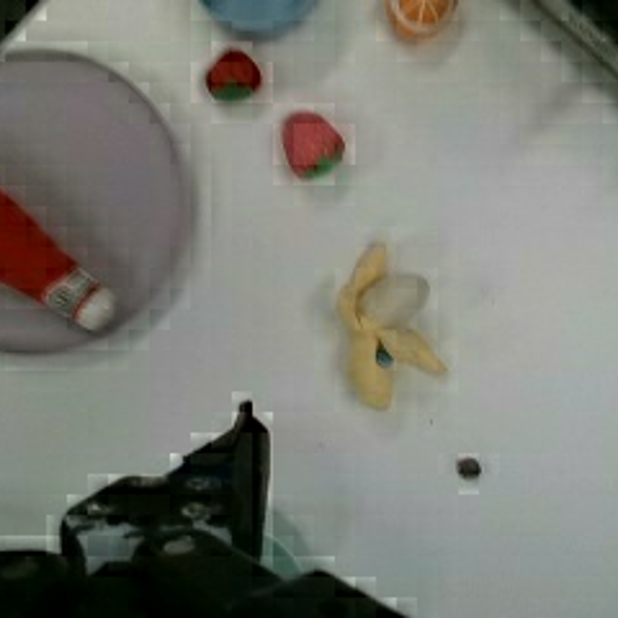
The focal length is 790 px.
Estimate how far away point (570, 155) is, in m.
0.623
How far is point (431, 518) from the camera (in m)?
0.622
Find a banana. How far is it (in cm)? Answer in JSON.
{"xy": [382, 325], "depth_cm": 58.2}
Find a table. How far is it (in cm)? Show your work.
Location: (534, 294)
Endpoints: (283, 39), (283, 544)
Size in pixels = 544 − 39 = 505 px
Actual size ≈ 39.0 cm
Distance from the camera = focal length × actual size / size in pixels = 790 × 39.0 / 505 = 61.0 cm
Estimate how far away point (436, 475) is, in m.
0.622
